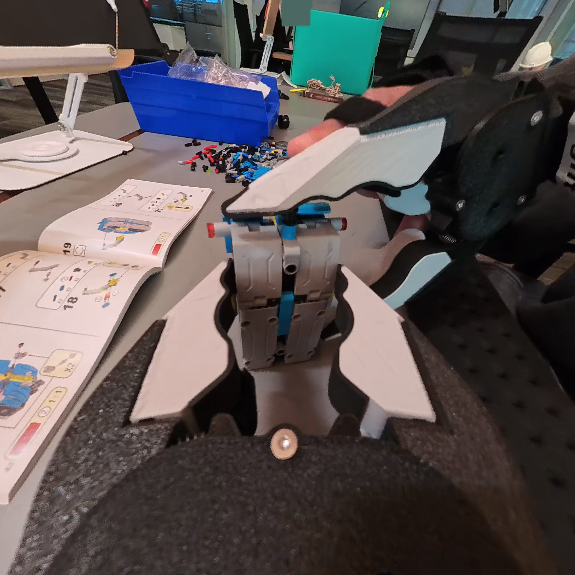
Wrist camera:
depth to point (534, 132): 11.5 cm
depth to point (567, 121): 11.3 cm
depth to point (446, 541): 3.9 cm
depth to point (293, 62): 118.1 cm
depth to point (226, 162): 45.5 cm
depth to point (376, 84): 14.1 cm
